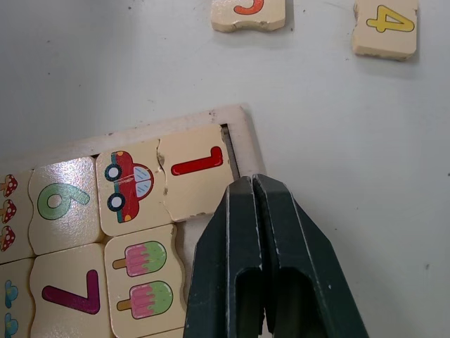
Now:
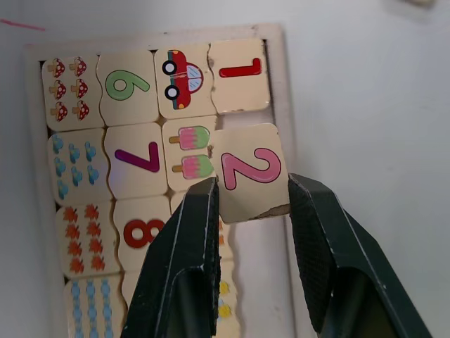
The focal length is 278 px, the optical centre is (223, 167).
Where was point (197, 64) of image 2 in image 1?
[146, 164]
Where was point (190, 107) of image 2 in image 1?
[139, 217]
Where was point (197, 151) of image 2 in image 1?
[149, 277]
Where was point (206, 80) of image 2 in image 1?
[157, 181]
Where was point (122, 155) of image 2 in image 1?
[52, 293]
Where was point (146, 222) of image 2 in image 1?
out of view
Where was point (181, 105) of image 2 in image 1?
[127, 216]
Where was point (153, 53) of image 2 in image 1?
[95, 159]
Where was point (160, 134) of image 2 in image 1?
[102, 257]
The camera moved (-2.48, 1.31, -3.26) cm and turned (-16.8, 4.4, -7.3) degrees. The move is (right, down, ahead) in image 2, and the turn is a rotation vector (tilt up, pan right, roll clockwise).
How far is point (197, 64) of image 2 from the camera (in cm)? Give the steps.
In image 1: (146, 164)
Lens distortion: small
With the camera's turn undone = (146, 164) rotated by (16.8, -4.4, 7.3) degrees = (124, 66)
Parallax in x = 124 - 197 = -73 px
Pixels from centre = 124 - 223 = -99 px
Depth = (focal length × move right - pixels from centre × move ahead) / parallax = (278 × (-2.48) - (-99) × (-3.26)) / (-73) = (-689.44 - 322.74) / (-73) = -1012.18 / (-73) = 13.9 cm
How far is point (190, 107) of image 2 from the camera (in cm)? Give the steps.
In image 1: (139, 217)
Lens distortion: small
With the camera's turn undone = (139, 217) rotated by (16.8, -4.4, 7.3) degrees = (115, 122)
Parallax in x = 115 - 190 = -75 px
Pixels from centre = 115 - 223 = -108 px
Depth = (focal length × move right - pixels from centre × move ahead) / parallax = (278 × (-2.48) - (-108) × (-3.26)) / (-75) = (-689.44 - 352.08) / (-75) = -1041.52 / (-75) = 13.9 cm
